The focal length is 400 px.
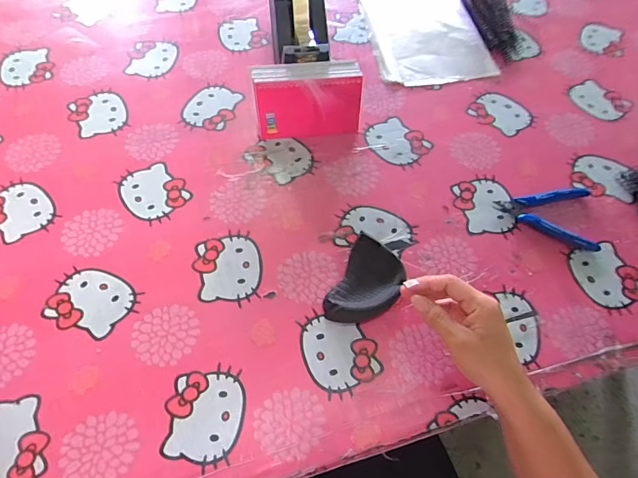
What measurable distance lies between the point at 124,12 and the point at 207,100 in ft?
0.82

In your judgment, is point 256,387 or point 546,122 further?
point 546,122

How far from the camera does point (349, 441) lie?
37.7 centimetres

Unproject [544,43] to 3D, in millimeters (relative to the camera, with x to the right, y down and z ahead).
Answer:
(373, -323, 677)

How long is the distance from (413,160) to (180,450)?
16.71 inches

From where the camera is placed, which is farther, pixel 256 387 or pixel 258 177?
pixel 258 177

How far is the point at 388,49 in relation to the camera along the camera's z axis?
642 mm

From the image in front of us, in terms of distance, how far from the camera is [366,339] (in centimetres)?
42.0

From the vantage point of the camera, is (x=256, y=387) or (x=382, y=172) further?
(x=382, y=172)

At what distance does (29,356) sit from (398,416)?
1.219 ft

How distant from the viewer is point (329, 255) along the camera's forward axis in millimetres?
465

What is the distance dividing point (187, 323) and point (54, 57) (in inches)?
18.79

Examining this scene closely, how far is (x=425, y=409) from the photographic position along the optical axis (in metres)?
0.39

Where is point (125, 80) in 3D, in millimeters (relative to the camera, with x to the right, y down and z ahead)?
(-280, -228, 585)

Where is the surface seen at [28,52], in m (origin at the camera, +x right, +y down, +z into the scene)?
(-0.434, -0.278, 0.606)

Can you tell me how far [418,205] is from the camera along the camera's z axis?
50.4 centimetres

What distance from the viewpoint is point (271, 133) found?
53.4 centimetres

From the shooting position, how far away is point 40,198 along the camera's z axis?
487 millimetres

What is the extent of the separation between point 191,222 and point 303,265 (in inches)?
5.67

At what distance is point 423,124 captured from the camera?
1.856 feet

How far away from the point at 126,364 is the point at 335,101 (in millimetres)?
385

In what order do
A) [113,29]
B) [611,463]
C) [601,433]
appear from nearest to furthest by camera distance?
[113,29] < [611,463] < [601,433]

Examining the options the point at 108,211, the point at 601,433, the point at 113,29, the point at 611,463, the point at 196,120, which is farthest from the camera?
the point at 601,433
